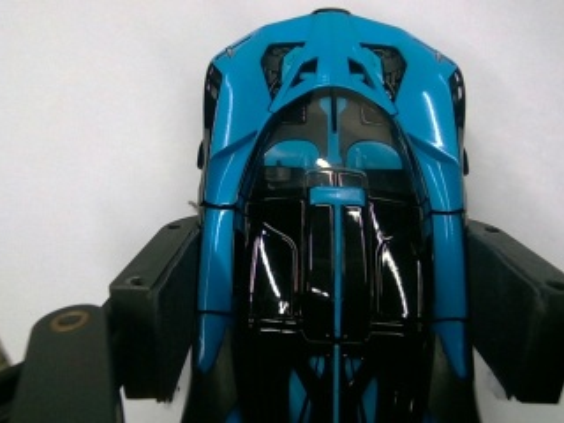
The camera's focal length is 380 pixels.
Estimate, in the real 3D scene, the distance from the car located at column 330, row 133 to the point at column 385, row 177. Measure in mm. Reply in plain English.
As the crow flies, the car located at column 330, row 133 to the point at column 385, row 177 is 15 mm.
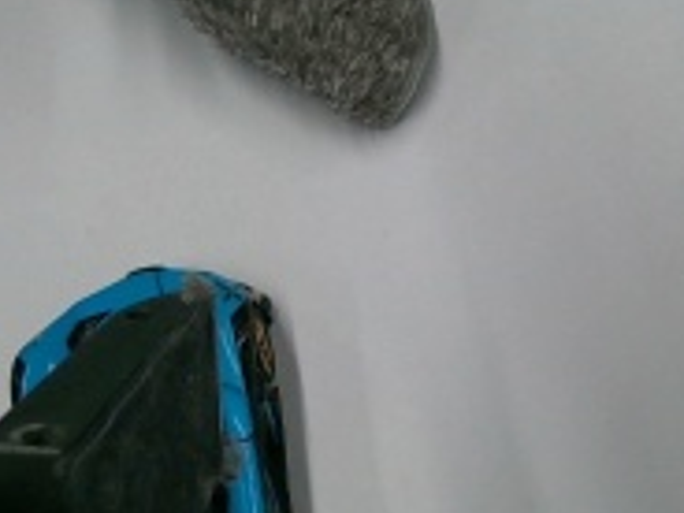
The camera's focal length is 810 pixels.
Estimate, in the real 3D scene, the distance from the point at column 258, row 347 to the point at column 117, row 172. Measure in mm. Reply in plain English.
As the crow flies, the point at column 258, row 347 to the point at column 117, row 172 is 99 mm.
